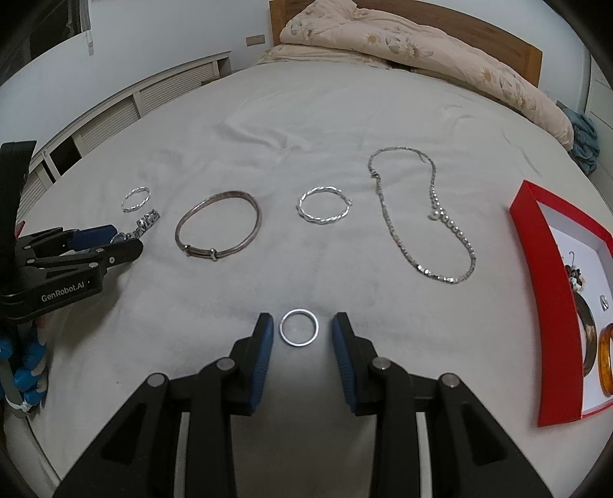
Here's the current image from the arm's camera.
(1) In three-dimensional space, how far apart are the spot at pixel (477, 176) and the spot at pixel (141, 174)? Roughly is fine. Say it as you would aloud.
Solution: Four hundred sixteen millimetres
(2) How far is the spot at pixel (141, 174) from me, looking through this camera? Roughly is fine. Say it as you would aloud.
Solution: Two hundred forty-five millimetres
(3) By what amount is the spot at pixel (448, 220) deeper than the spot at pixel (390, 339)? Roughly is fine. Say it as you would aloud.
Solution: Forty-nine millimetres
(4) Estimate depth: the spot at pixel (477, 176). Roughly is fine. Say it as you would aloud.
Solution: Two hundred one millimetres
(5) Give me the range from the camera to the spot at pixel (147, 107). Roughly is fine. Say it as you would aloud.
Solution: One thousand one millimetres
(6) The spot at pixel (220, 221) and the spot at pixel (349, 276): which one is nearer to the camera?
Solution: The spot at pixel (349, 276)
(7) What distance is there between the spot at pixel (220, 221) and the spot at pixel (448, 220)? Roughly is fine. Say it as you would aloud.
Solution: One hundred seventy-nine millimetres
